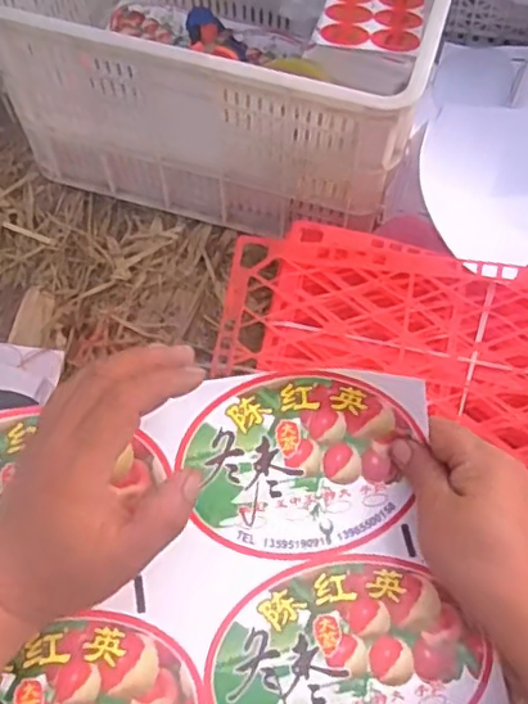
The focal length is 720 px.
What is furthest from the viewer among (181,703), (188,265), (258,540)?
(188,265)

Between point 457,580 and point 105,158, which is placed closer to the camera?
point 457,580

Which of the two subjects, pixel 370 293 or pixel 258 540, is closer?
pixel 258 540

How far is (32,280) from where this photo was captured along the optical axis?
1019 millimetres

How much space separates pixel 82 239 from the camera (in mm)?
1024

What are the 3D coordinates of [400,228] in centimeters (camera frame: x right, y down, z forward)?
(16.6, -15.1, 86.8)

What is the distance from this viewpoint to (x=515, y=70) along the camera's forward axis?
1026 millimetres

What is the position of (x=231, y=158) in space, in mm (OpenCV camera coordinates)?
(-40, -239, 880)

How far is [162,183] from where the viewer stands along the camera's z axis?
0.956m

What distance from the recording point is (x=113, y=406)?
0.373 m

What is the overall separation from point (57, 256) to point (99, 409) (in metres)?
0.703

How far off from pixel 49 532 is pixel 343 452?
0.195m

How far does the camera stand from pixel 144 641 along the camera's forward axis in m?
0.425

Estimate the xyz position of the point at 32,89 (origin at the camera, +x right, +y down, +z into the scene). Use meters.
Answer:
(-0.282, -0.321, 0.868)

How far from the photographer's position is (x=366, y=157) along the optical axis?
0.805 m

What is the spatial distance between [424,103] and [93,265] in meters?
0.536

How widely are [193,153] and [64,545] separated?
0.635m

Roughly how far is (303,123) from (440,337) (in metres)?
0.283

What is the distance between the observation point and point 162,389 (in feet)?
1.246

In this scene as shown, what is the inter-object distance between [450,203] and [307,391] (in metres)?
0.593

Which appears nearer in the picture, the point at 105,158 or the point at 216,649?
the point at 216,649

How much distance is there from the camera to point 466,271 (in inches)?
31.18

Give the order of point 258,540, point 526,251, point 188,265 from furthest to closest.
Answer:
point 188,265 → point 526,251 → point 258,540
